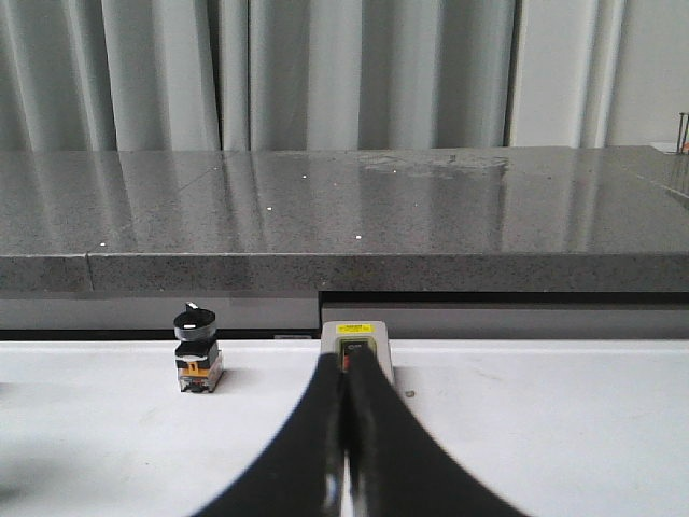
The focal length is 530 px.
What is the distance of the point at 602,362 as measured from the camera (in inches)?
19.65

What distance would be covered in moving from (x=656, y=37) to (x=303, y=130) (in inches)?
27.76

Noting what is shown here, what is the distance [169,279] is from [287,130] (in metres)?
0.681

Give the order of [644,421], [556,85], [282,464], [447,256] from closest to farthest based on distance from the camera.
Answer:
[282,464]
[644,421]
[447,256]
[556,85]

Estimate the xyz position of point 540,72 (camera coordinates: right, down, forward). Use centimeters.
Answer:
(39.1, -33.8, 104.4)

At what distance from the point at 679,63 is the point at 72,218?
3.572 feet

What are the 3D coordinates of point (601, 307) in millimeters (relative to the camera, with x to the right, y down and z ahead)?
(256, 61, 526)

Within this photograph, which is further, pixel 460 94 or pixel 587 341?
pixel 460 94

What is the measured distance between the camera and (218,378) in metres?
0.474

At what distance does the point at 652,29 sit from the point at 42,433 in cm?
114.3

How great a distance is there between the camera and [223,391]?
1.519 feet

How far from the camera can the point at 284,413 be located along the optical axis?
43.4 centimetres

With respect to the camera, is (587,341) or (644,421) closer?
(644,421)

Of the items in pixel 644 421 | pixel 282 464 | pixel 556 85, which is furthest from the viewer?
pixel 556 85

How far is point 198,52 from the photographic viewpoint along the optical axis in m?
1.036

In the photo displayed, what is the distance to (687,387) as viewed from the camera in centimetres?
46.0

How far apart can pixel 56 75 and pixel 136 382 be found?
35.07 inches

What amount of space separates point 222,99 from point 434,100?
17.10 inches

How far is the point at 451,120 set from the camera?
43.99 inches

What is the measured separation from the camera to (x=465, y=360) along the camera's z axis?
0.505m

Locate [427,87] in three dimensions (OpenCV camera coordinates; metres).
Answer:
(0.177, -0.322, 1.083)

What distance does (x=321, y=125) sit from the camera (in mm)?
1140
